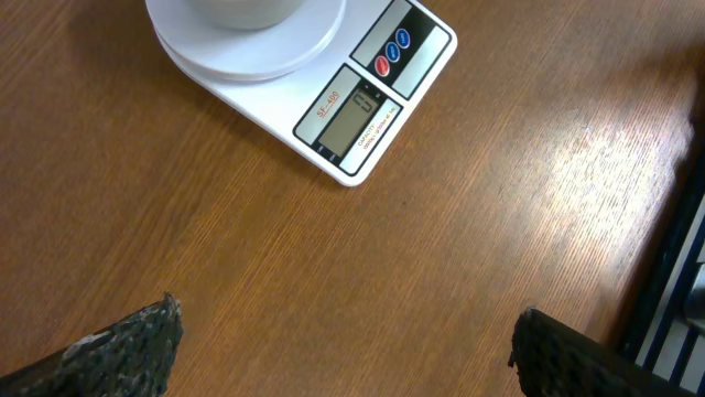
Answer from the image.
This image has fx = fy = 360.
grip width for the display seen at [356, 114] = 0.020 meters.
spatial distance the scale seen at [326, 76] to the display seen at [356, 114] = 0.035 meters.
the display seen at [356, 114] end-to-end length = 0.050 meters.
